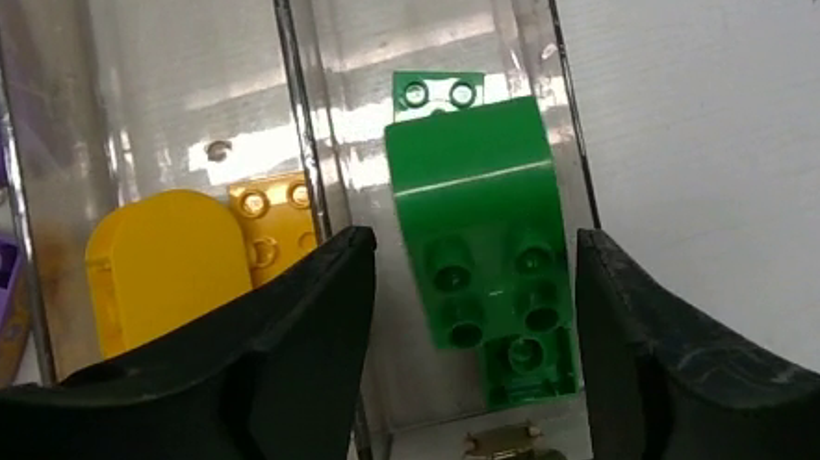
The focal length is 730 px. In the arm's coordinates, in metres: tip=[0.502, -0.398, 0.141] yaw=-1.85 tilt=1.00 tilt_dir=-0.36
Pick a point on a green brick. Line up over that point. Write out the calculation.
Green brick: pixel (475, 212)
Where the gripper would land: (469, 244)
Offset right in the image ≈ 0.001 m
Offset up in the image ≈ 0.007 m
Image right, in the arm's axes = (cos(yaw), sin(yaw)) = (cos(-1.85), sin(-1.85)) = (-0.276, -0.961)
Image up, in the arm's axes = (-sin(yaw), cos(yaw)) = (0.961, -0.276)
Move = offset right × image right + offset up × image up = 0.001 × (-0.276, -0.961) + 0.007 × (0.961, -0.276) = (0.006, -0.003) m
New position = tip + move = (0.502, -0.398) + (0.006, -0.003) = (0.508, -0.401) m
Distance to move = √(0.006² + (-0.003)²) = 0.007 m
Already lined up (within 0.02 m)? 0.007 < 0.02, so yes
